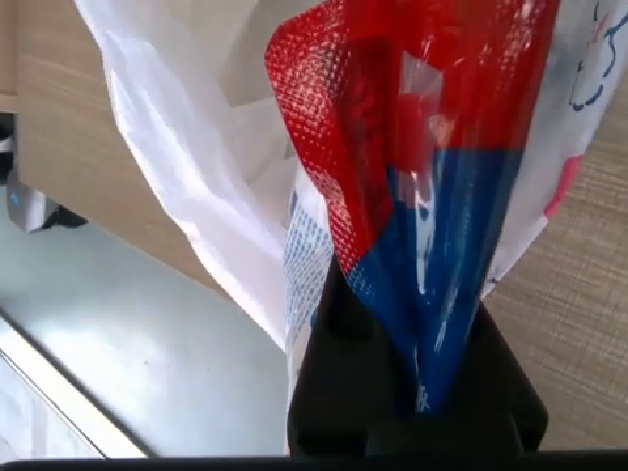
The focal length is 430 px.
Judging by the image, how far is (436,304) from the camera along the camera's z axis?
65 millimetres

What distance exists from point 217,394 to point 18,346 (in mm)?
1351

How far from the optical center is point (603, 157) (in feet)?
0.57

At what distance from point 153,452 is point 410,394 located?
1.92 metres

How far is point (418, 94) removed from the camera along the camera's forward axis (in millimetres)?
60

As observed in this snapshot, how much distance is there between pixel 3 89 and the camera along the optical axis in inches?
18.69

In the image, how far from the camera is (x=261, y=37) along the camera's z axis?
270 millimetres

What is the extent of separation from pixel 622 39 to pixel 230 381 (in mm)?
1451

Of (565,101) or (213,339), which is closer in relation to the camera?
(565,101)

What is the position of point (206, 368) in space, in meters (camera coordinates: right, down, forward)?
(-0.362, 0.452, 1.483)

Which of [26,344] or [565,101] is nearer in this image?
[565,101]

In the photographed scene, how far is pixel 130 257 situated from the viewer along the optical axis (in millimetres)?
1646

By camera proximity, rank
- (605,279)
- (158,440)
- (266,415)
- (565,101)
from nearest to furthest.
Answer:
(565,101) → (605,279) → (266,415) → (158,440)

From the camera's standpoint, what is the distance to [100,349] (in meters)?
1.83

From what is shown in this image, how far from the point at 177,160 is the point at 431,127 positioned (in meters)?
0.14

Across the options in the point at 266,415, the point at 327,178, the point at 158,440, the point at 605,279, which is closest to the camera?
the point at 327,178

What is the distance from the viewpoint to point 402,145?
0.06 metres

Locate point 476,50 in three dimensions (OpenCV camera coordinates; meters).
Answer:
(0.020, -0.022, 0.050)

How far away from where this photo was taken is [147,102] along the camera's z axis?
0.16 metres

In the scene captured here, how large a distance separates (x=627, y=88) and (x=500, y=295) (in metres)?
0.11

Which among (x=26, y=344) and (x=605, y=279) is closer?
(x=605, y=279)

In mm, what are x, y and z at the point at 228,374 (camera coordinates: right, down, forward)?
(-276, 458, 1427)

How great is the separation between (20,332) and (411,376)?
2.63m
